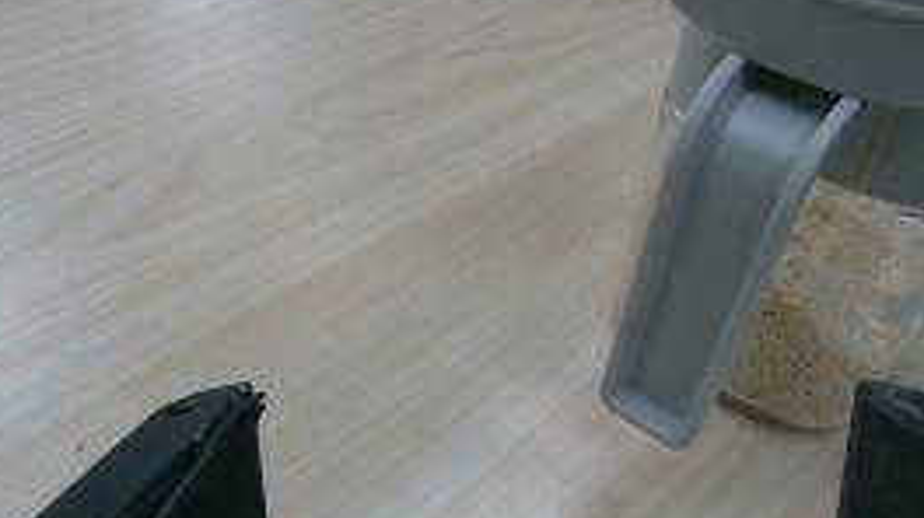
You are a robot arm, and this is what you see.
Was the camera aimed too far left to have the grey handle centred? yes
Turned upside down by a half turn, would the image show the grey handle in its left half? yes
